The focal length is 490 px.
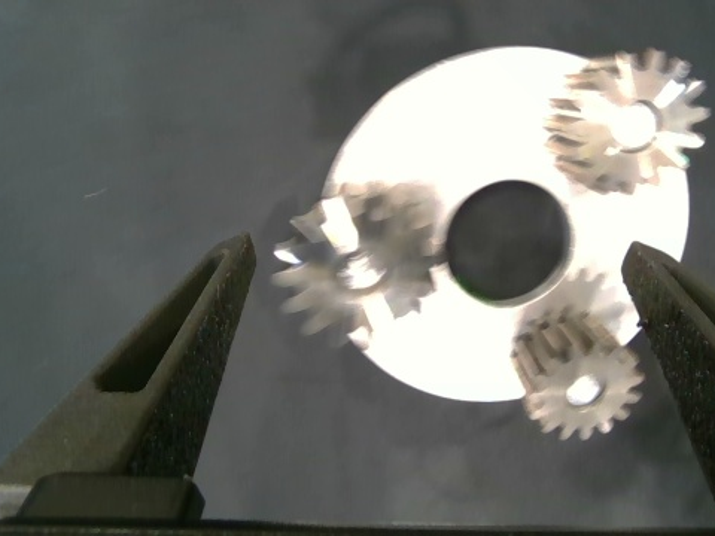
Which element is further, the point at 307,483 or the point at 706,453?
the point at 307,483

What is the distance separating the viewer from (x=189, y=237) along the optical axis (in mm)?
188

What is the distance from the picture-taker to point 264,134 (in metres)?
0.174

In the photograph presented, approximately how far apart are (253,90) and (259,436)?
0.146 metres

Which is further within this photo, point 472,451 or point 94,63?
point 472,451

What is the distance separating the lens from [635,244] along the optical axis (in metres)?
0.115

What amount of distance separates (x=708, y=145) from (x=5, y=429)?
311mm

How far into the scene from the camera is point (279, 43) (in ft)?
0.537

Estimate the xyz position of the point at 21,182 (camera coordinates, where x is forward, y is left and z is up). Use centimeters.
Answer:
(18.2, 11.9, 3.1)

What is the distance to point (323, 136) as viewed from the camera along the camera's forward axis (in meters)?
0.173

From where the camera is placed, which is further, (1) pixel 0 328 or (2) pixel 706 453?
(1) pixel 0 328

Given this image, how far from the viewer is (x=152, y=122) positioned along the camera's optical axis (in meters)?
0.174

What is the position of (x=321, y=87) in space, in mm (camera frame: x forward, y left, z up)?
(168, 12, 62)

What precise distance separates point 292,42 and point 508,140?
81mm

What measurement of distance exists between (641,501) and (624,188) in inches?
7.00

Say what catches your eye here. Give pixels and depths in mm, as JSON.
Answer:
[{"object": "disc", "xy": [429, 134], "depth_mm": 166}, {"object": "larger gear", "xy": [355, 268], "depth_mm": 146}]

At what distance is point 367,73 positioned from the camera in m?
0.166

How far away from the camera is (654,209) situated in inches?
6.86
